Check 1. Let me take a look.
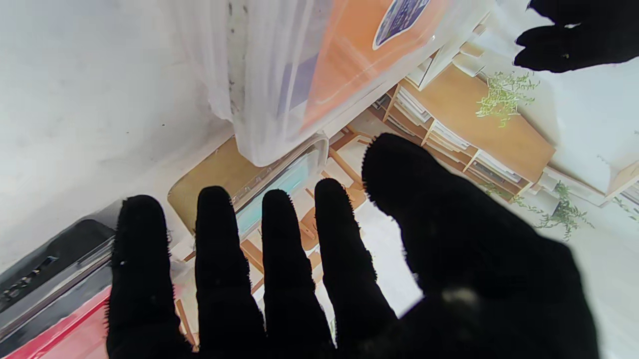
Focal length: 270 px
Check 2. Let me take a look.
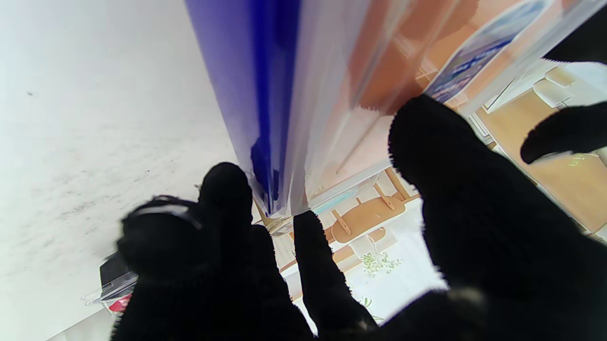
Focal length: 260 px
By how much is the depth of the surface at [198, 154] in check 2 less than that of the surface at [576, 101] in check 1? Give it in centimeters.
51.6 cm

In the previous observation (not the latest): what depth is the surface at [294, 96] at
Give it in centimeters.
13.5 cm

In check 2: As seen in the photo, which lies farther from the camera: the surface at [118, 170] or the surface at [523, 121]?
the surface at [523, 121]

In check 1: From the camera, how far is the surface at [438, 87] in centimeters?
72.9 cm

